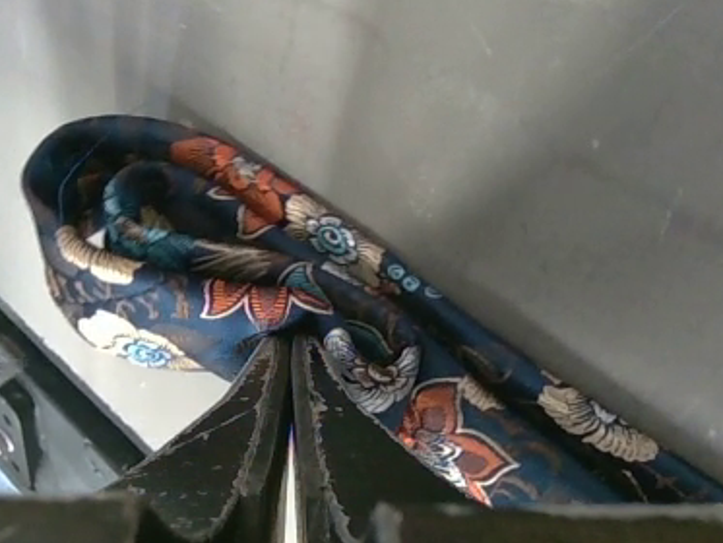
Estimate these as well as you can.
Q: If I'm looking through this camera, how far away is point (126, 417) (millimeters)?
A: 264 mm
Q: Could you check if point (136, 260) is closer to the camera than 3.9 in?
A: nope
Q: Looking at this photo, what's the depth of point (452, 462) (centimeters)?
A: 13.2 cm
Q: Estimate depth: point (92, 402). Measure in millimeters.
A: 309 mm
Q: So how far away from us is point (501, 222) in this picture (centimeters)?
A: 12.1 cm
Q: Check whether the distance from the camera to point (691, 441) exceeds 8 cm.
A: yep
